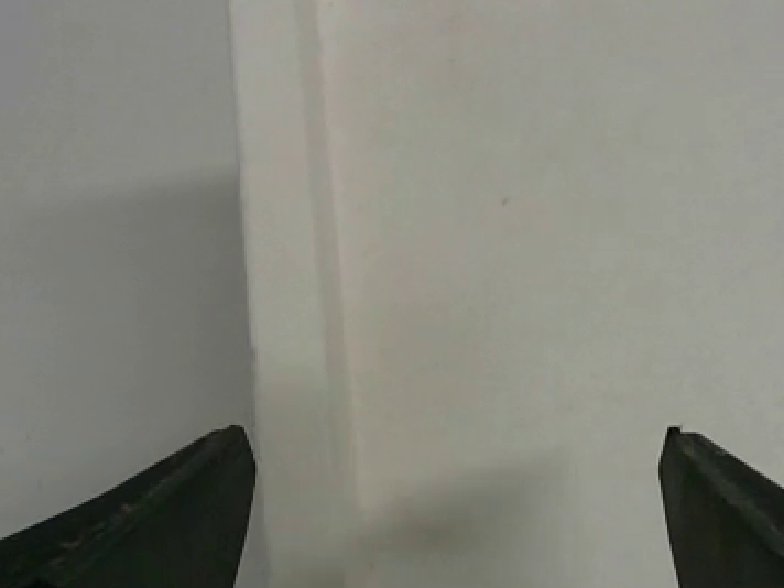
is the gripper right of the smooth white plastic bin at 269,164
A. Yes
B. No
A.
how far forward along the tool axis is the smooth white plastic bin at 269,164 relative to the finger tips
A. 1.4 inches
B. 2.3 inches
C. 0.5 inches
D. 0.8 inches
B.
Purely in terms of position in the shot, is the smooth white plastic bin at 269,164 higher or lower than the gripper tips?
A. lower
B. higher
B.
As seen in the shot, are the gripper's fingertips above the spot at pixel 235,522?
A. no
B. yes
B.
